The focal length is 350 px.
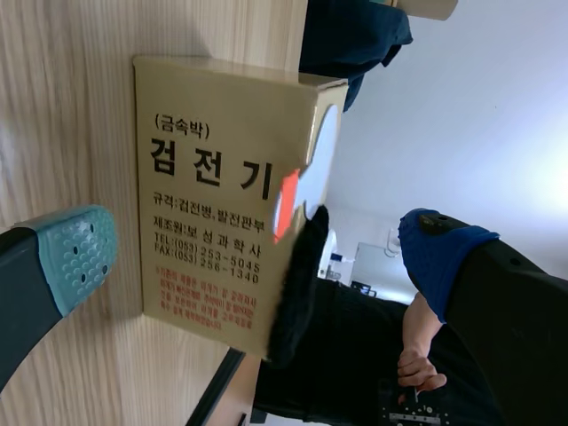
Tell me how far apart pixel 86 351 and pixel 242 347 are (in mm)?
95

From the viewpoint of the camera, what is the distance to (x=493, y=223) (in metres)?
2.058

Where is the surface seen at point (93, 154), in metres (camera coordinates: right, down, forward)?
(-0.101, -0.029, 0.178)

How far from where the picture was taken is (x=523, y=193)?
66.38 inches

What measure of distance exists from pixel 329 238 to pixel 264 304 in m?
2.147

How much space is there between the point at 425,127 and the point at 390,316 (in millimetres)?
893

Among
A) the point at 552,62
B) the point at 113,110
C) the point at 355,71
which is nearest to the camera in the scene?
the point at 113,110

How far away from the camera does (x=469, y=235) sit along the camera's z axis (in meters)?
0.083

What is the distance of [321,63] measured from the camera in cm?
54.5

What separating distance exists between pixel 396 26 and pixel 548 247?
2.213 m

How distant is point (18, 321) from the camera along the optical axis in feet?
0.250

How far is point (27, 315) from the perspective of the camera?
3.07 inches

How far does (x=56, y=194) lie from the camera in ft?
0.534

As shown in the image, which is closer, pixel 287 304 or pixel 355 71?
pixel 287 304

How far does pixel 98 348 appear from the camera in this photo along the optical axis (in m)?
0.220

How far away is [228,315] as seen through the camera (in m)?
0.222

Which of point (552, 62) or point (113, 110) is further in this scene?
point (552, 62)

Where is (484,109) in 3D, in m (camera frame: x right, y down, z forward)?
(0.719, -0.375, 1.271)

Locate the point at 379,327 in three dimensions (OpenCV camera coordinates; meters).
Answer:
(0.230, 0.297, 0.885)

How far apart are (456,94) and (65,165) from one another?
4.440 ft

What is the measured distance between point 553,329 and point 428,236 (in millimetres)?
36

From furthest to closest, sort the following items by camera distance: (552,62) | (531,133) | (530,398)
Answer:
(531,133), (552,62), (530,398)

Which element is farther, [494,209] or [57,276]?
[494,209]
